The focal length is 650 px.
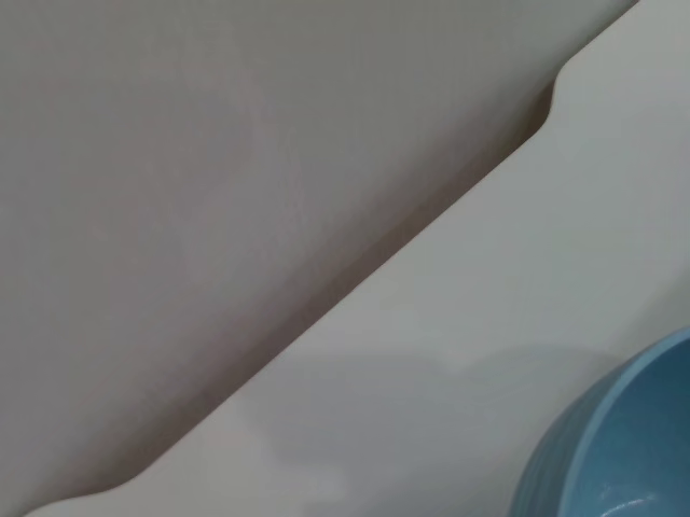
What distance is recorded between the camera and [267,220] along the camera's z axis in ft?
1.08

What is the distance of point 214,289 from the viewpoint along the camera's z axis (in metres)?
0.33

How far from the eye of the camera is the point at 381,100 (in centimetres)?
33.4

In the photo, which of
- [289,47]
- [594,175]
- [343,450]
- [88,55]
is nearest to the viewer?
[88,55]

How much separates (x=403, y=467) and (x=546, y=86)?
0.28m

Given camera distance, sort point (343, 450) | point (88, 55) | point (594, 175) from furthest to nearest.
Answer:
point (594, 175) → point (343, 450) → point (88, 55)

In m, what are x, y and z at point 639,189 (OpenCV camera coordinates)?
(0.173, -0.042, 0.379)

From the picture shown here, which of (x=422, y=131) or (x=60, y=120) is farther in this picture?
(x=422, y=131)

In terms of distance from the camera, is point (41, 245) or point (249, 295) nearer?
point (41, 245)

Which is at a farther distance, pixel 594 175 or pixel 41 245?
pixel 594 175

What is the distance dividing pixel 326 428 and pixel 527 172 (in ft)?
0.64

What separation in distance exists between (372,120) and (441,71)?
51 millimetres

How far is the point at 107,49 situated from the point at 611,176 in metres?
0.29

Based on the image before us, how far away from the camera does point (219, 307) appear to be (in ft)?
1.13

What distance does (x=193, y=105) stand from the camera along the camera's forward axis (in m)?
0.25

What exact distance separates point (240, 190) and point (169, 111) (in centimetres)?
6.2

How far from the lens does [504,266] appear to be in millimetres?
365

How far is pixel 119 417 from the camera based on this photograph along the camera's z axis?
34.0cm

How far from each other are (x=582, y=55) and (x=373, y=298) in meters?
0.22

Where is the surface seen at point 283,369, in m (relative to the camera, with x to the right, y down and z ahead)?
(-0.029, 0.058, 0.352)

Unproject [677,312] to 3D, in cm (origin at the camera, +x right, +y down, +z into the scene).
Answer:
(17.2, 2.6, 33.6)

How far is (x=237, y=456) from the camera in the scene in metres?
0.33

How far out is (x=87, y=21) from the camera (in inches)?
8.03
